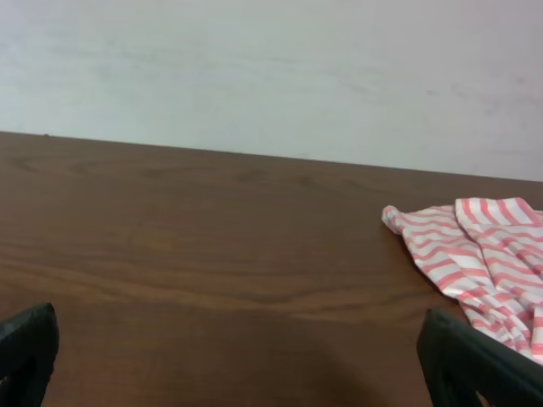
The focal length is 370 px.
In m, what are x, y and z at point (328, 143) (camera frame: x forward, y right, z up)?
(0.610, 0.092, 0.099)

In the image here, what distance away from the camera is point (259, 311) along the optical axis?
32.2 centimetres

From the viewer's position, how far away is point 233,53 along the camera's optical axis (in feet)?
1.763

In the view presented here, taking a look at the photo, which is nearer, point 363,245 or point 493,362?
point 493,362

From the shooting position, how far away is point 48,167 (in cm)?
48.9

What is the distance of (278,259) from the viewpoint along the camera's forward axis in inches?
15.27

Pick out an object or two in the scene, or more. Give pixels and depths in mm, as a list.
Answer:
- striped shirt (514, 256): 424 mm

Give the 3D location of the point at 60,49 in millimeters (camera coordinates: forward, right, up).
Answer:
(526, -320, 235)

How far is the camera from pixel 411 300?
0.362 meters

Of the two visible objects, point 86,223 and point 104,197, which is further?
point 104,197

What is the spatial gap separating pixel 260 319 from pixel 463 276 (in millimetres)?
206

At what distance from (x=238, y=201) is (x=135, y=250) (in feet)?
0.509

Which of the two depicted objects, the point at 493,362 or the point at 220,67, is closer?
the point at 493,362

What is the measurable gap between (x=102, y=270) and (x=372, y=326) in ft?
0.824

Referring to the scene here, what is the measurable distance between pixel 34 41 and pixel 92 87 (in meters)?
0.103

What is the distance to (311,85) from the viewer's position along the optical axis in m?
0.564

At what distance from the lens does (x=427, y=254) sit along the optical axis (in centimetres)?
40.6

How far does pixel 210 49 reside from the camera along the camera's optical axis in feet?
1.751
